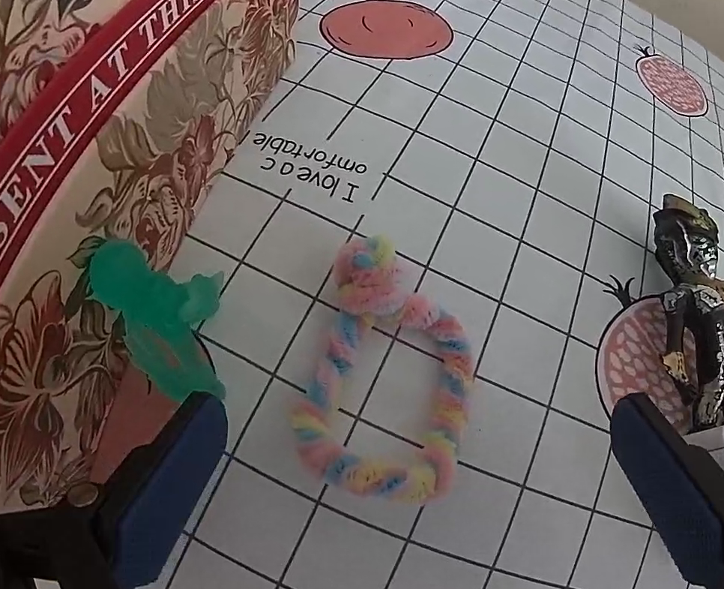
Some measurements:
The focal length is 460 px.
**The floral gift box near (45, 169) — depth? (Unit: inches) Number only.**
2.9

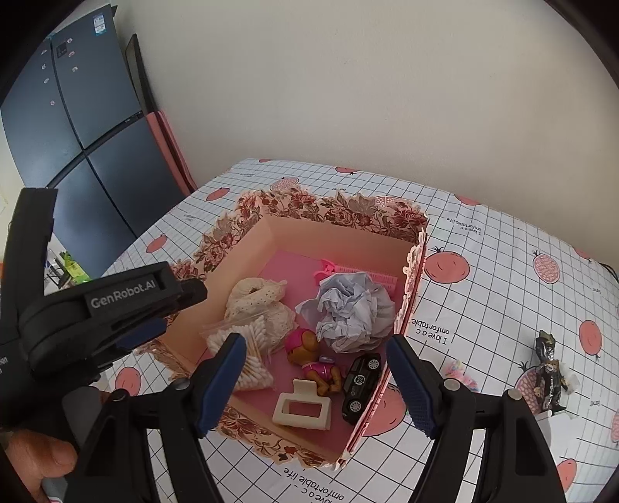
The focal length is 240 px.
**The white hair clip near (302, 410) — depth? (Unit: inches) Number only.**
8.2

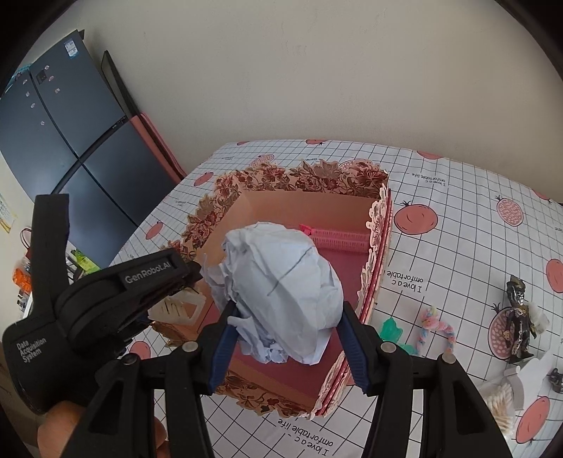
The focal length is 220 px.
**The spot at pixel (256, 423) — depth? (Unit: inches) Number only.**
7.5

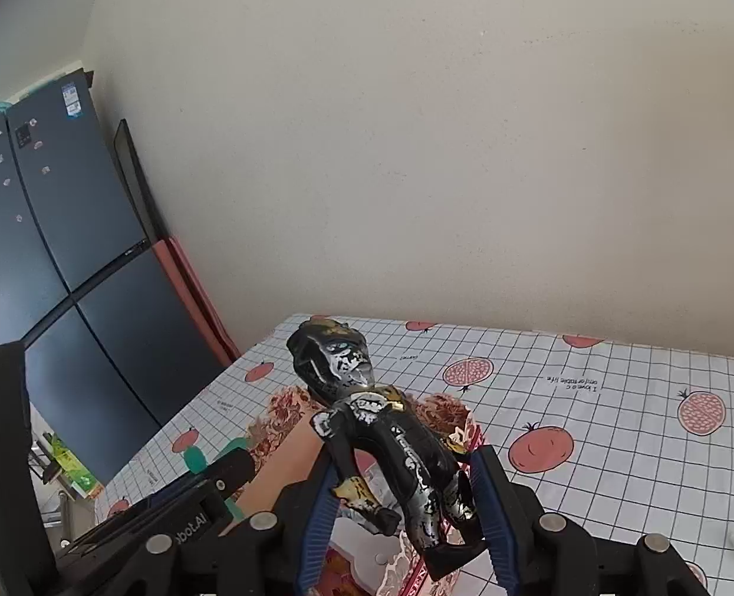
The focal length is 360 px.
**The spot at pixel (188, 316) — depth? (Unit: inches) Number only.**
60.0

